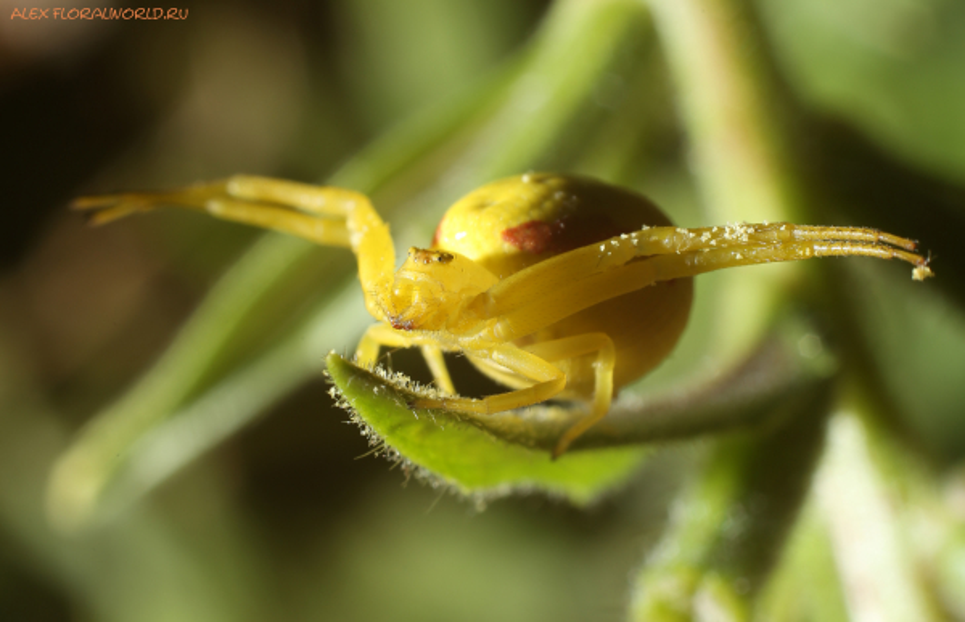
Range to the green leaf at pixel x=468, y=442? Tell me briefly. The depth is 1.4 inches.
What length does the yellow crab spider at pixel x=525, y=277 have? Tell me briefly. I'd guess 0.9 inches.
